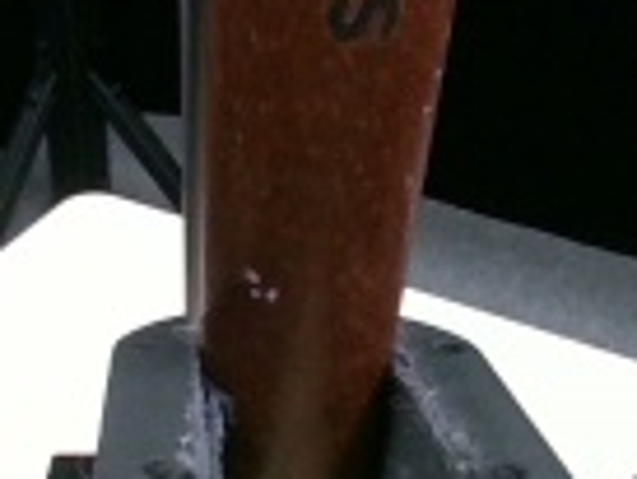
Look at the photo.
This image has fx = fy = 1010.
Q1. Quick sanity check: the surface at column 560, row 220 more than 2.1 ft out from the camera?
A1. Yes

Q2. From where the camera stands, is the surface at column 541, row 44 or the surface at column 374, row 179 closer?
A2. surface at column 374, row 179

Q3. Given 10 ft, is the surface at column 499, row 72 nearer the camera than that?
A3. Yes

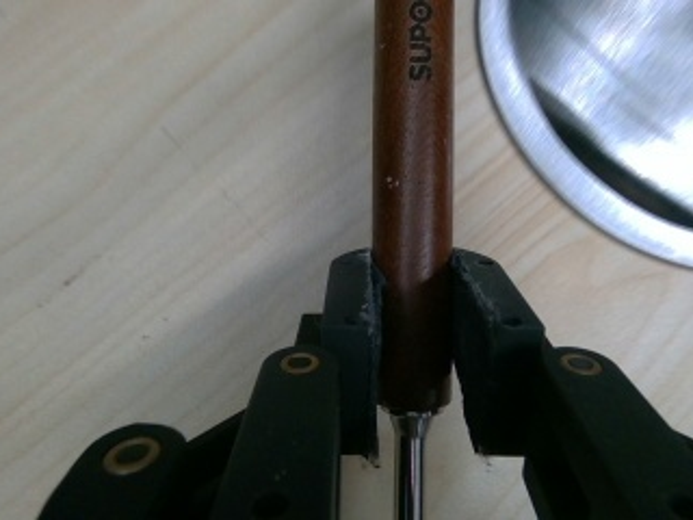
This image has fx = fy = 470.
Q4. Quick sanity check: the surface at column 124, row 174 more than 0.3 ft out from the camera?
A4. Yes

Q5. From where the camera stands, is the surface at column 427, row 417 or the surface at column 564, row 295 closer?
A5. surface at column 427, row 417

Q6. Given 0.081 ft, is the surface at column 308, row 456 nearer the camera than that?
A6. No

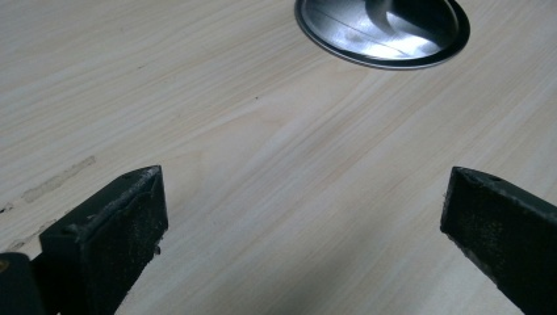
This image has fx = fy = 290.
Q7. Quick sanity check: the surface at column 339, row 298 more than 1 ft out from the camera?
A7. No

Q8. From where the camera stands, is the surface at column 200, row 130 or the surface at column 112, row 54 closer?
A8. surface at column 200, row 130

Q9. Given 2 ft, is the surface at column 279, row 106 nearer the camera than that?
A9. Yes

